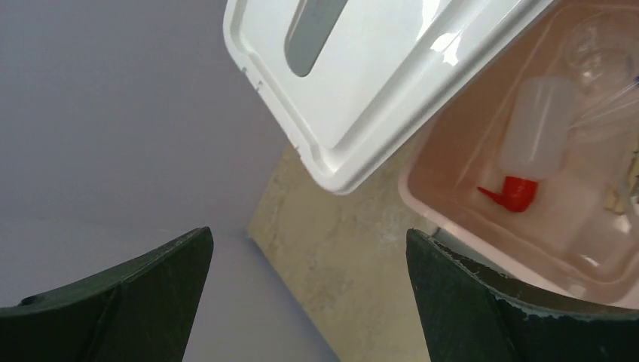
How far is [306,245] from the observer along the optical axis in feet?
2.103

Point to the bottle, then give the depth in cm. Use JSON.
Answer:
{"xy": [536, 127], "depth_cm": 35.4}

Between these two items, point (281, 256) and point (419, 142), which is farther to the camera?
point (281, 256)

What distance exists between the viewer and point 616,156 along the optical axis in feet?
1.118

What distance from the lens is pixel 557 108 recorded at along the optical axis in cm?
34.7

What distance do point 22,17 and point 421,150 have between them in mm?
516

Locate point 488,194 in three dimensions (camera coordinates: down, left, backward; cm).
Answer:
(1.5, -21.0, -41.1)

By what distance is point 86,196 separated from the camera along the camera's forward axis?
21.66 inches

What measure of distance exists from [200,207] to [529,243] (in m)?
0.595

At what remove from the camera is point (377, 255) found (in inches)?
20.70

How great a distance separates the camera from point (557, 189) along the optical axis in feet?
1.219

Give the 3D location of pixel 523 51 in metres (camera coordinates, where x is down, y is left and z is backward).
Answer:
(-0.150, -0.229, -0.369)

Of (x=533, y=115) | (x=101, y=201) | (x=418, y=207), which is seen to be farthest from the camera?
(x=101, y=201)

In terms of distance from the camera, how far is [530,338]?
61mm

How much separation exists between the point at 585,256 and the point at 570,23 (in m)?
0.260

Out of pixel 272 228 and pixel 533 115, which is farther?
pixel 272 228

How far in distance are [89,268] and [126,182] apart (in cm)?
15.9

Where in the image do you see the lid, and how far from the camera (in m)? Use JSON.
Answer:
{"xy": [362, 75], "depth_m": 0.235}

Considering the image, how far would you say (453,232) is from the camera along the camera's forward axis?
30.2 cm
